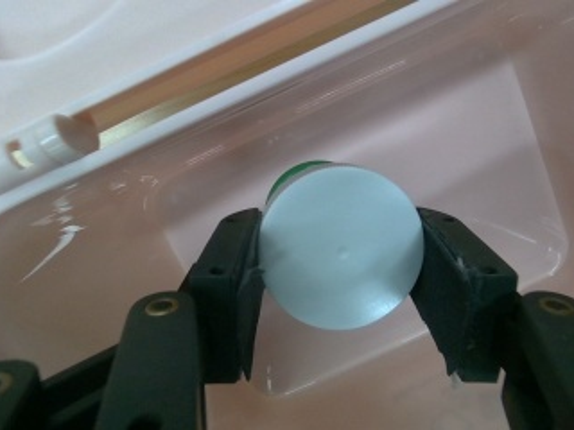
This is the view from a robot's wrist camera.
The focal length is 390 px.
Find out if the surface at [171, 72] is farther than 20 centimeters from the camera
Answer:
no
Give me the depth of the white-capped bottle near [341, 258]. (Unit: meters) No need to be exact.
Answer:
about 0.09 meters
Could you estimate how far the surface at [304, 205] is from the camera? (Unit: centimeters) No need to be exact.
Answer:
about 9 centimeters
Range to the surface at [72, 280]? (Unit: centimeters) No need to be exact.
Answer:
about 13 centimeters
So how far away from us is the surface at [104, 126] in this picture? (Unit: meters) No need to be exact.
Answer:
about 0.09 meters
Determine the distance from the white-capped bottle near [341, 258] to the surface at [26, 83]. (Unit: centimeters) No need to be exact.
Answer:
about 9 centimeters
